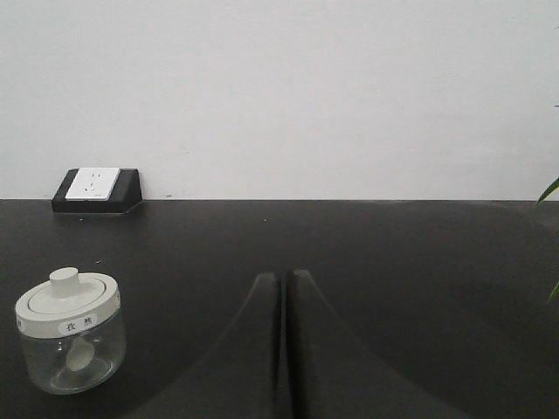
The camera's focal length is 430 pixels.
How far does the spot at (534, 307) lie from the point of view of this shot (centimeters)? 49.5 cm
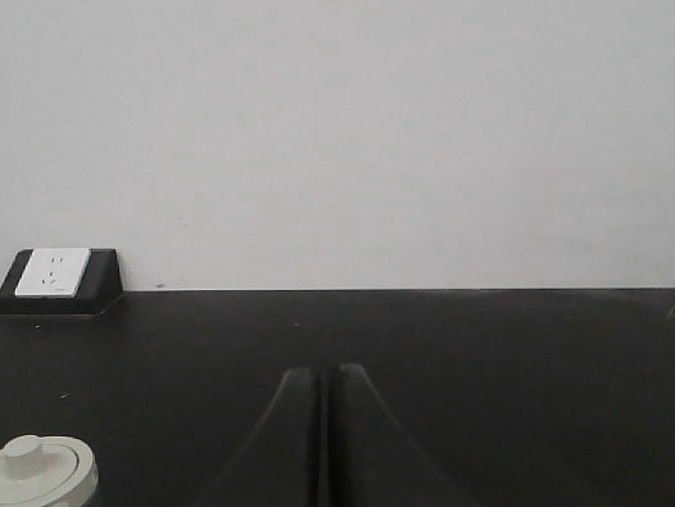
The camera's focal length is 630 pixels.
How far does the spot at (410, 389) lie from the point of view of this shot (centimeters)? 65.8 cm
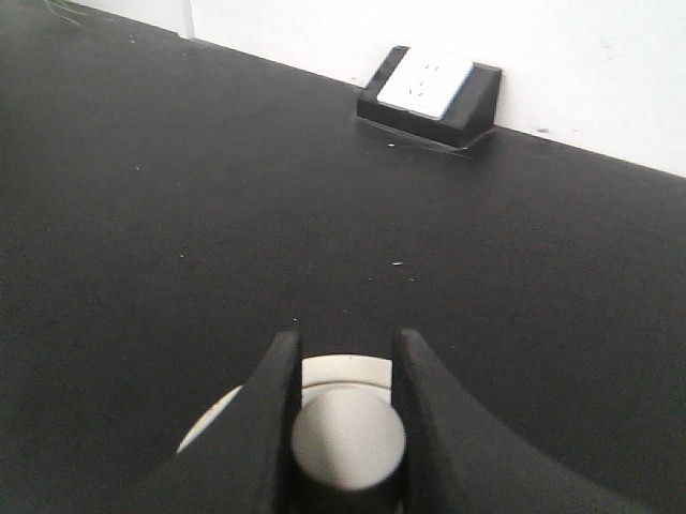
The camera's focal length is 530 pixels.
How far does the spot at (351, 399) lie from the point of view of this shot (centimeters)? 10.2 cm
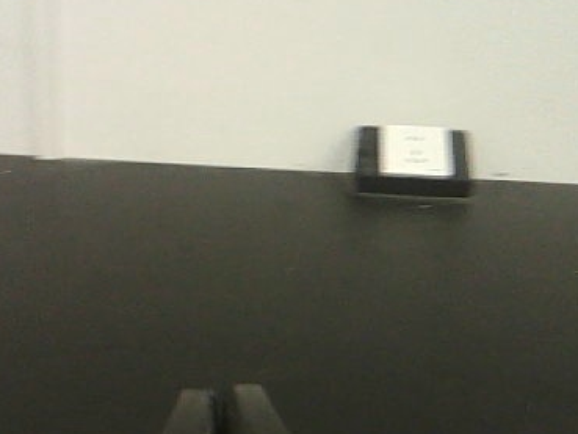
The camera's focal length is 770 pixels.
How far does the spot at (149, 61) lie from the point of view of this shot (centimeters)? 102.8 cm
